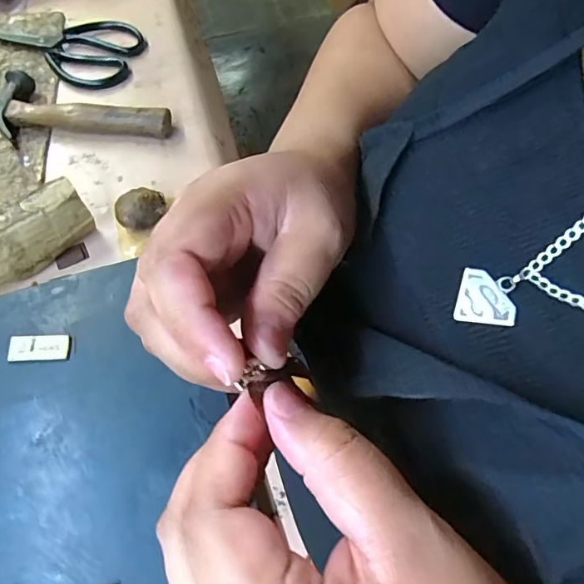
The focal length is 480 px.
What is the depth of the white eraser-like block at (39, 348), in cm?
39.1
